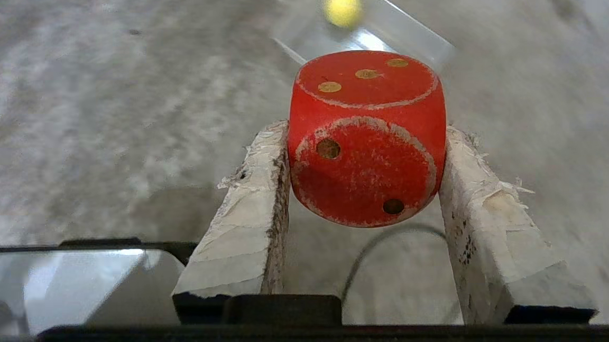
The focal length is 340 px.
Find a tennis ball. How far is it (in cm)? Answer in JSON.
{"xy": [343, 8], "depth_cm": 61.8}
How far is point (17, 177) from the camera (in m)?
0.668
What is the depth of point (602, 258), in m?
0.580
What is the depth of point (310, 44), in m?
0.670
